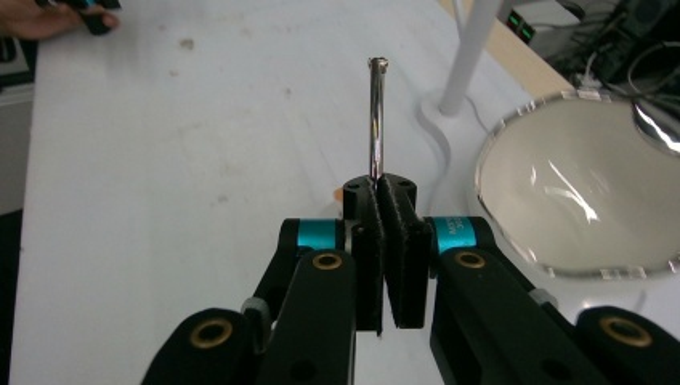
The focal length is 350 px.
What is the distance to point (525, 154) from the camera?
0.265m

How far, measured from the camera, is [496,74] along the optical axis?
15.27 inches

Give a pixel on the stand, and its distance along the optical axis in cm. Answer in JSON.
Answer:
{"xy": [473, 48], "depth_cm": 28.0}

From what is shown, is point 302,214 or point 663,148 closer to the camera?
point 663,148

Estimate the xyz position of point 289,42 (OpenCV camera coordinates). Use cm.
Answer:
(-6.1, -18.3, 42.6)

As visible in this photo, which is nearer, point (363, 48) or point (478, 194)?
point (478, 194)

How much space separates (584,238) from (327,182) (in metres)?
0.205

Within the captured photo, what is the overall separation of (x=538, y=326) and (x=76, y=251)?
0.329 m

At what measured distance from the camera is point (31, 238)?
0.281 m

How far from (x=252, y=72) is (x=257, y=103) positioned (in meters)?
0.051

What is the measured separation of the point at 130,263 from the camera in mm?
270

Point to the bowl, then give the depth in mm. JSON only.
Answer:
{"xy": [578, 193], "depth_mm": 266}

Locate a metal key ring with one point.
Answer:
(376, 121)

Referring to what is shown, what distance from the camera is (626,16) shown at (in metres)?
1.166

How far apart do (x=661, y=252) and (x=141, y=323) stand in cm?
33.7

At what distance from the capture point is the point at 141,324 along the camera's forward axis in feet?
0.806

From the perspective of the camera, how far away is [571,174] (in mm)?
267

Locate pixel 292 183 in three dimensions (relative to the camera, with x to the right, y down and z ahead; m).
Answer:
(-0.042, -0.007, 0.311)

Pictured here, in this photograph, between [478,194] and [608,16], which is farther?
[608,16]

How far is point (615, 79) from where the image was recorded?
1.281 meters
